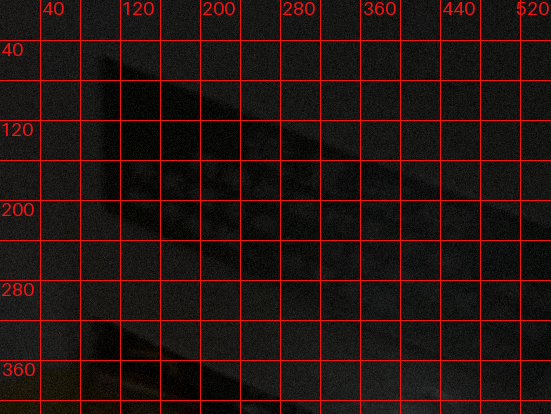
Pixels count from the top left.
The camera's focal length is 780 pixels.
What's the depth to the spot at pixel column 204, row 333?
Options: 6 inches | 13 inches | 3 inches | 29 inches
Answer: 3 inches
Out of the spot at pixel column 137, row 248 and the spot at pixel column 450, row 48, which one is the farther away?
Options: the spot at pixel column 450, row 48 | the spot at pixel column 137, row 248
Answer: the spot at pixel column 137, row 248
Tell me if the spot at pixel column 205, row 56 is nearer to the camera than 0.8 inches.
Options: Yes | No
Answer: No
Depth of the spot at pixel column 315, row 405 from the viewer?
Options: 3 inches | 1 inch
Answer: 3 inches
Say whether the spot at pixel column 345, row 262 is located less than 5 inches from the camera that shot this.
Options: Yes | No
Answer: Yes
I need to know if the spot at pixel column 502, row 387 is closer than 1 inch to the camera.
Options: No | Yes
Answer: No
